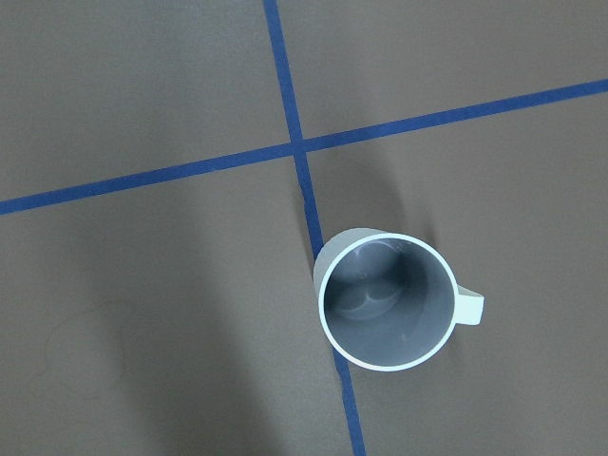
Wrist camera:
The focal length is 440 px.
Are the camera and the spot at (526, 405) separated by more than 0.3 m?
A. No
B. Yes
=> B. Yes
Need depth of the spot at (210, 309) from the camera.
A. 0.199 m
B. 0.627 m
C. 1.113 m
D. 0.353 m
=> D. 0.353 m
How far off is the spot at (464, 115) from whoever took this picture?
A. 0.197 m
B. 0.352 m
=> B. 0.352 m
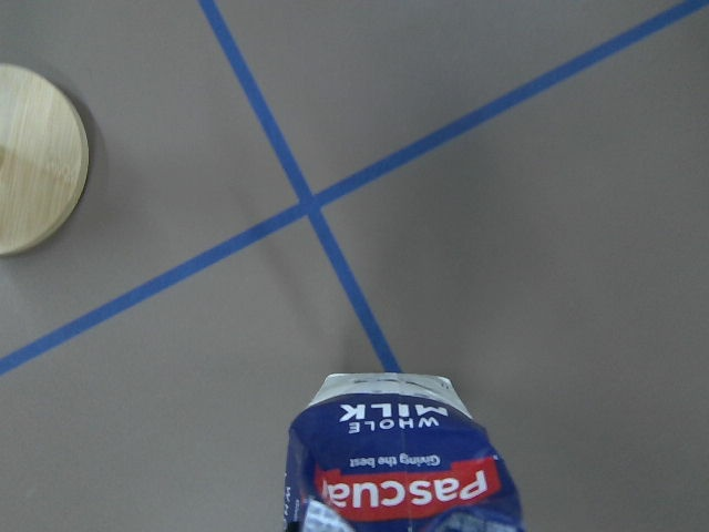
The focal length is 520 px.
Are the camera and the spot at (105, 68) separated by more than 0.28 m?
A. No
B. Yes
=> B. Yes
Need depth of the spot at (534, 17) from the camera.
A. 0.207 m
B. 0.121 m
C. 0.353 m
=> C. 0.353 m
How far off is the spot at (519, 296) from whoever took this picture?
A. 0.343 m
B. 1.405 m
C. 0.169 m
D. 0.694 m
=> A. 0.343 m
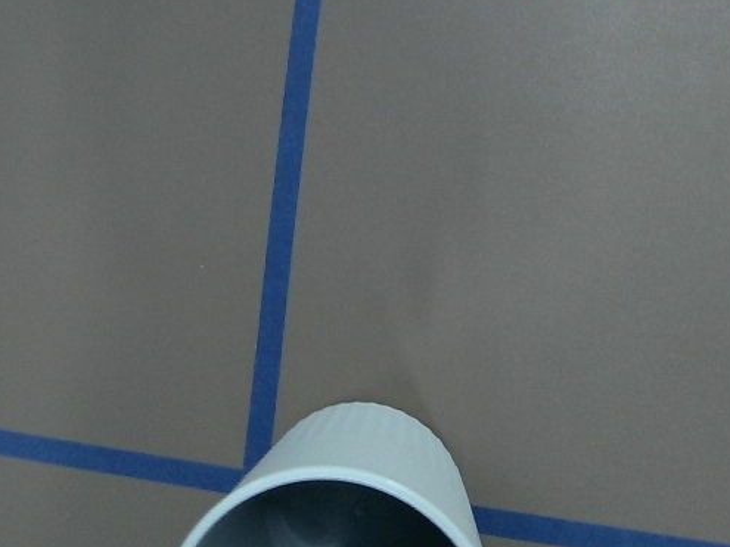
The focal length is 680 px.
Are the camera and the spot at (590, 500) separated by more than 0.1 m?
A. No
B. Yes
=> B. Yes
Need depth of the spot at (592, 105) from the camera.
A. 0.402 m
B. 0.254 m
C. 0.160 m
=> B. 0.254 m
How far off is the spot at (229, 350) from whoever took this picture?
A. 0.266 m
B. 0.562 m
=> A. 0.266 m
